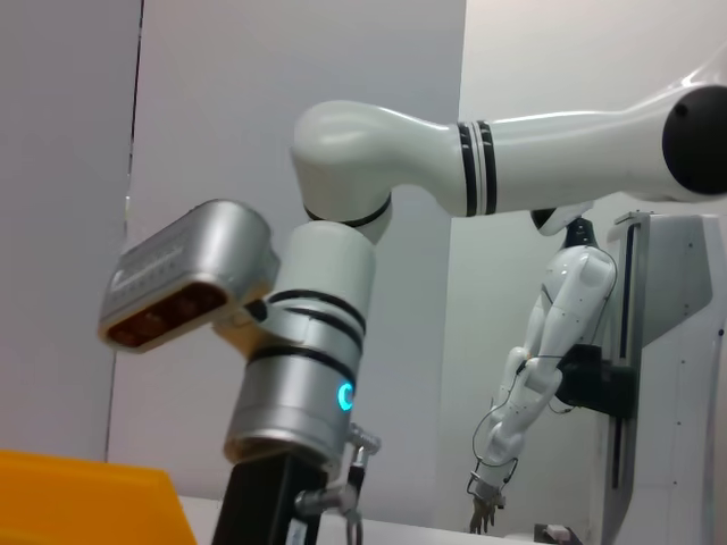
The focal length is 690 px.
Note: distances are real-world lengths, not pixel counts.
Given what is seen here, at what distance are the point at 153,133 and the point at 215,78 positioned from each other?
101 mm

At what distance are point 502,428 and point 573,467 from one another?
65.1 centimetres

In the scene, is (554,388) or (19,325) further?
(554,388)

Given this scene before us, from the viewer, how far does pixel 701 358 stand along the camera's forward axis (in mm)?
1864

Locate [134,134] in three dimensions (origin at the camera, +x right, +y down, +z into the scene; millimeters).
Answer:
(-273, -175, 861)

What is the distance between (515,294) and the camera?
2491mm

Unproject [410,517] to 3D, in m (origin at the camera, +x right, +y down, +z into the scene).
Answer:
(0.064, 0.282, 0.812)

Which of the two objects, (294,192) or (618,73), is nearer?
(294,192)

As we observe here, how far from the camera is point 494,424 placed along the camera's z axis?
6.691 feet

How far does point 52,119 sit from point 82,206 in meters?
0.104

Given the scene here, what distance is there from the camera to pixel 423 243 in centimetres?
82.0

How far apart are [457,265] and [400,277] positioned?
172.2 cm

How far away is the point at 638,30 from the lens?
232.3 centimetres

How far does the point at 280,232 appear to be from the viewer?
841 mm

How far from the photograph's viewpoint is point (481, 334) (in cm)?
250.5

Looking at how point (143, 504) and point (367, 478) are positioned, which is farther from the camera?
point (367, 478)

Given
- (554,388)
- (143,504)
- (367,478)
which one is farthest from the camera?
(554,388)

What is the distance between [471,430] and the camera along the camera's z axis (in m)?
2.481

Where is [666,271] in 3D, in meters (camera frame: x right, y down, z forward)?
(0.840, -0.010, 1.892)

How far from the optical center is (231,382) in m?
0.844

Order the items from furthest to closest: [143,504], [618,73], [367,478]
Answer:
[618,73], [367,478], [143,504]

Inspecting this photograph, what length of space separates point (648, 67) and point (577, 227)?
0.722 metres

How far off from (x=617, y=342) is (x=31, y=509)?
175.5 cm
